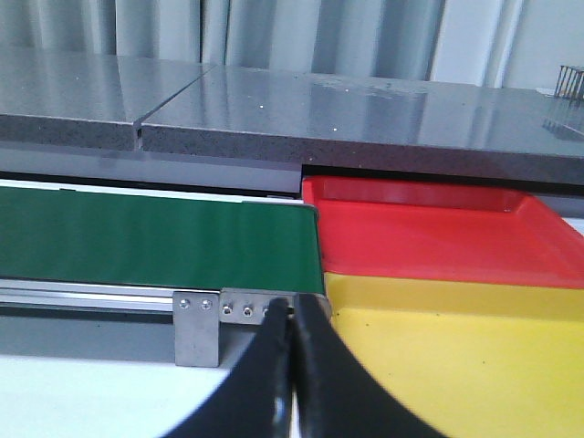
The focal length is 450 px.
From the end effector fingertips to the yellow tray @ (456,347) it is 31.2cm.
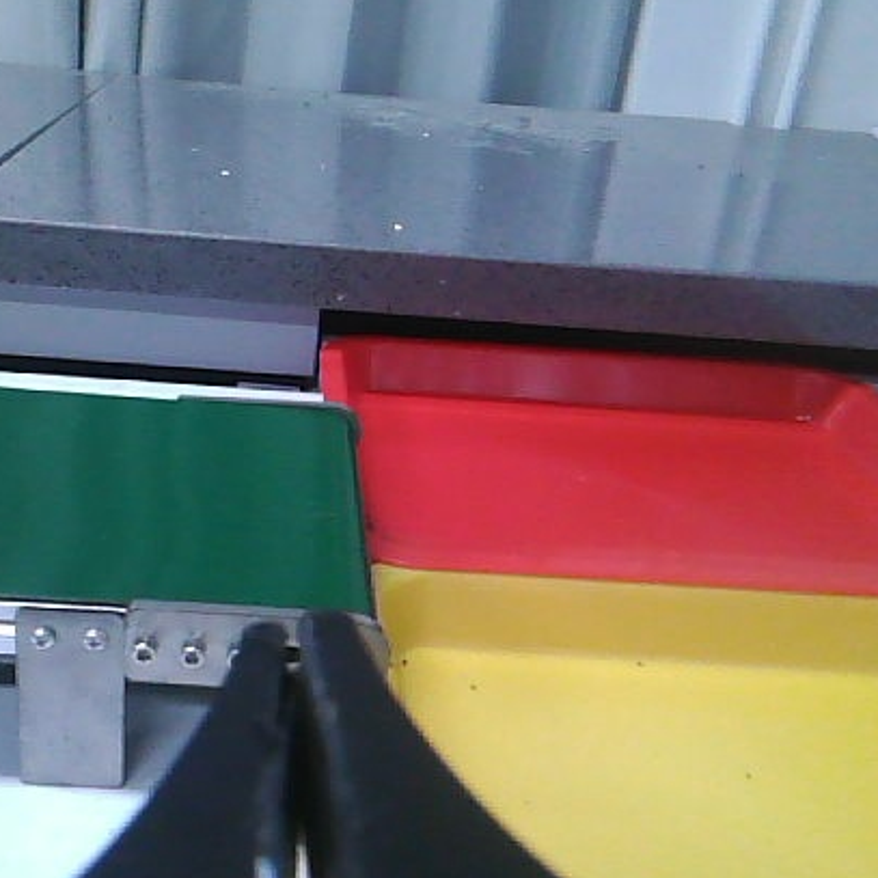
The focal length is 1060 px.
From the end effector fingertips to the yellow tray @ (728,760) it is 31.4cm.
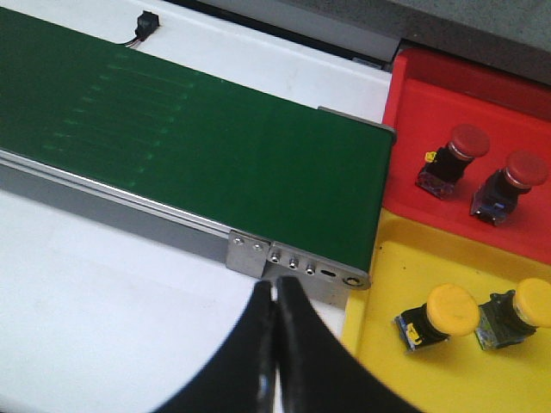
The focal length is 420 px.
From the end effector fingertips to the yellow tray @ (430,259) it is 32.5cm.
